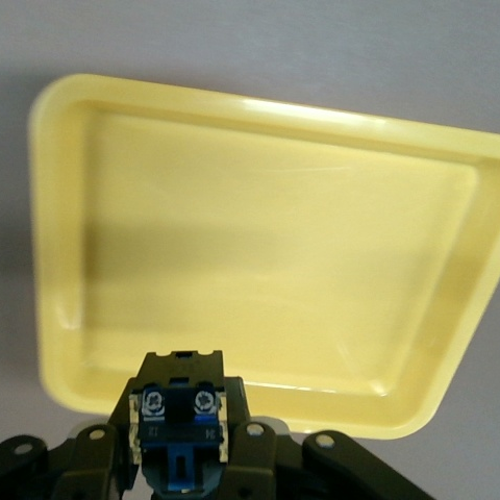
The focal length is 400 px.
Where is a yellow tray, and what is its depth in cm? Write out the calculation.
Position in the image: (328, 247)
Edge pixels: (35, 235), (489, 298)
Apparent size = √((489 − 35)² + (298 − 235)²) = 458 px
Physical size ≈ 32.8 cm
Depth = focal length × physical size ÷ apparent size = 400 × 32.8 ÷ 458 = 28.6 cm
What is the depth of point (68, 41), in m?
0.251
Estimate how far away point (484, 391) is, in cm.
36.3
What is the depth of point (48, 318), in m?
0.301
